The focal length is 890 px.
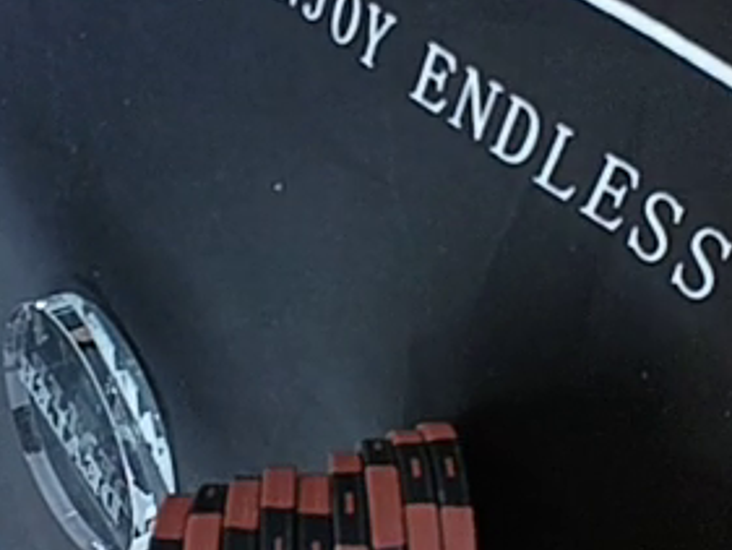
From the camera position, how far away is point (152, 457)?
164 millimetres

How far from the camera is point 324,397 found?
125 mm

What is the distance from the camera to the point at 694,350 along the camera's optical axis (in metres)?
0.081

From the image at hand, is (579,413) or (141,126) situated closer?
(579,413)

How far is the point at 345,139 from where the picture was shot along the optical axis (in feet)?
0.356

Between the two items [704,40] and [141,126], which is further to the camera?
[141,126]

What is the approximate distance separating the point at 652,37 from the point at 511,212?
0.025m

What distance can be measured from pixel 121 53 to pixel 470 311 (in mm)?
80

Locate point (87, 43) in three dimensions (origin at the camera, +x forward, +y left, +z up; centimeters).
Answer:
(15.1, 5.0, 4.1)

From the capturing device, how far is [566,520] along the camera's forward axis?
0.098 meters

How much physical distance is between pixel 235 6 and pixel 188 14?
0.012 metres

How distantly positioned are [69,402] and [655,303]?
134 millimetres

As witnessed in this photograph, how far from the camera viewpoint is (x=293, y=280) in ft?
0.404

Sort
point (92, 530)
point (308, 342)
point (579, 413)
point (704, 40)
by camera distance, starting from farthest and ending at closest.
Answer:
point (92, 530) → point (308, 342) → point (579, 413) → point (704, 40)

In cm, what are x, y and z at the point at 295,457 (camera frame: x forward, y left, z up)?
(13.4, 1.0, -2.8)

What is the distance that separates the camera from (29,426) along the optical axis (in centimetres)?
19.8

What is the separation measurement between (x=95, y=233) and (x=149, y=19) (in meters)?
0.048

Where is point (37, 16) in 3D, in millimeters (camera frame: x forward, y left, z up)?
(164, 66, 51)

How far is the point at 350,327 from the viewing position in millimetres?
117

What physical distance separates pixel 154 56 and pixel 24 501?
0.158m

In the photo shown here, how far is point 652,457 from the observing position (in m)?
0.088

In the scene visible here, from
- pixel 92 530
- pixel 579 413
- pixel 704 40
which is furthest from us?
pixel 92 530

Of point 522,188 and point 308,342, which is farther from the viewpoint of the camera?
point 308,342
